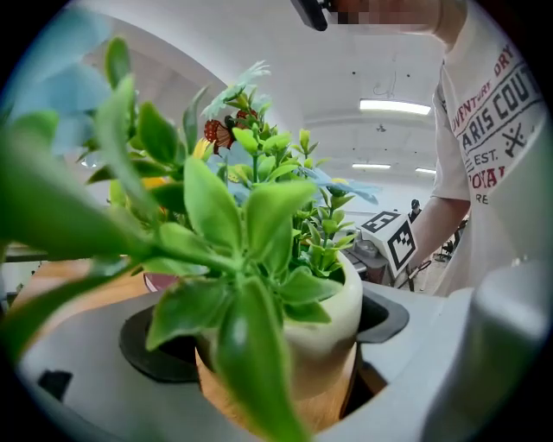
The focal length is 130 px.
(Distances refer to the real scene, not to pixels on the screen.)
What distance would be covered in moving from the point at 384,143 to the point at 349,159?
4.249 ft

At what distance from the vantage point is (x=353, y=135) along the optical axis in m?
2.913

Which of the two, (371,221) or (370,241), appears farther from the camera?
(371,221)

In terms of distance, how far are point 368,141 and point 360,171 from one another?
1.496 m

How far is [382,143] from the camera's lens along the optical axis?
9.485 ft

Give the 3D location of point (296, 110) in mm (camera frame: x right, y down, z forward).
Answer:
(496, -2419, 2295)

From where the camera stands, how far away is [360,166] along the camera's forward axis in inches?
148.62

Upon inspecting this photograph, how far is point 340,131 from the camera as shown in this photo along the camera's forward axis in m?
2.864

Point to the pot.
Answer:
[335, 341]

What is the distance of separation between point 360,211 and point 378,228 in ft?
18.155

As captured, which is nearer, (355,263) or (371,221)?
(355,263)

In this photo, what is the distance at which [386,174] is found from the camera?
3.813m

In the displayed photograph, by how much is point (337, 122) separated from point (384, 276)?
12.082 feet

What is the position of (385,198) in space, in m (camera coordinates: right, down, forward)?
(4.194, -0.881, 3.978)

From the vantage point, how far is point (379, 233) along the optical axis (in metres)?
0.143

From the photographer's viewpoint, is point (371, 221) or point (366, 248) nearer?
point (366, 248)

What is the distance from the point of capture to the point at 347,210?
4.878 meters

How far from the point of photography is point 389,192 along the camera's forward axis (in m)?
3.878
